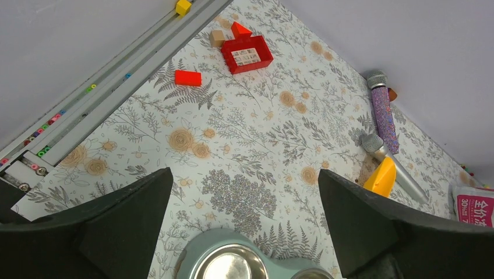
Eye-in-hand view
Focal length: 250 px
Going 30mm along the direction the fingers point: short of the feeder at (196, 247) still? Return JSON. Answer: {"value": true}
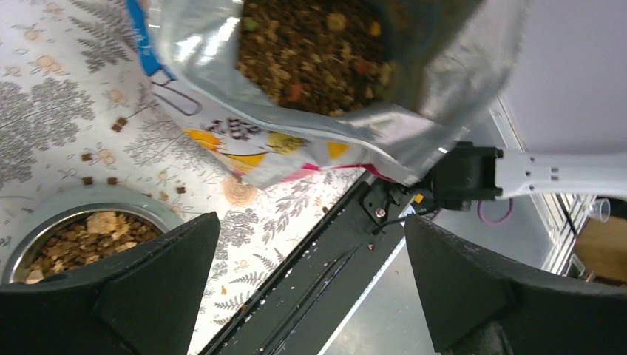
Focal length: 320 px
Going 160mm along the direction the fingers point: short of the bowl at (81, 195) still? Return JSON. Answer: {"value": false}
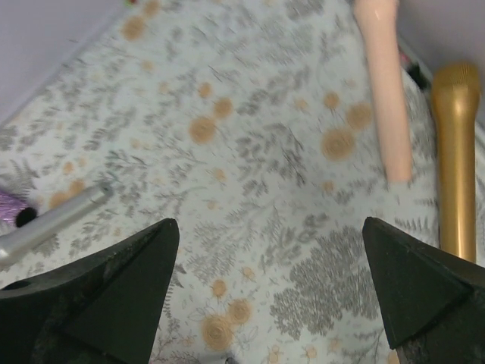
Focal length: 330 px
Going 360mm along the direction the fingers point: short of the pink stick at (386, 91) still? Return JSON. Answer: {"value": false}
